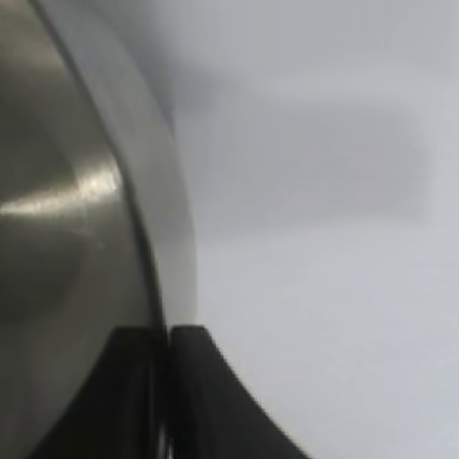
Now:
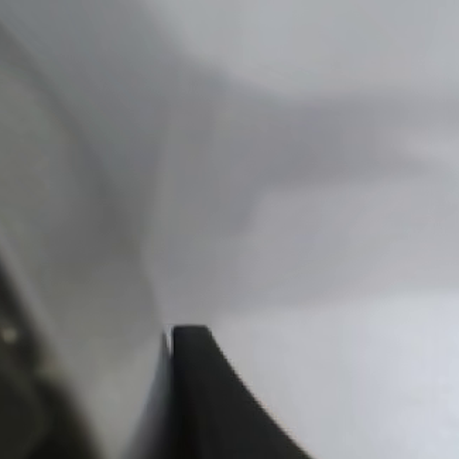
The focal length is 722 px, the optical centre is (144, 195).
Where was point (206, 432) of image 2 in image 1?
on the gripper
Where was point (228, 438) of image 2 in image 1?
on the gripper
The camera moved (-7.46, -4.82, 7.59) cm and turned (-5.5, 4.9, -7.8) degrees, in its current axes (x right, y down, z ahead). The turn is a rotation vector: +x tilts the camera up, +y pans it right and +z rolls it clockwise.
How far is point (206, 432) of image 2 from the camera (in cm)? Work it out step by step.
Match in image 1: it moves with the camera, so can't triangulate
Depth ≈ 8.5 cm
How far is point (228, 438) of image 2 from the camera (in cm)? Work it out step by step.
Match in image 1: it moves with the camera, so can't triangulate
Depth ≈ 8.4 cm
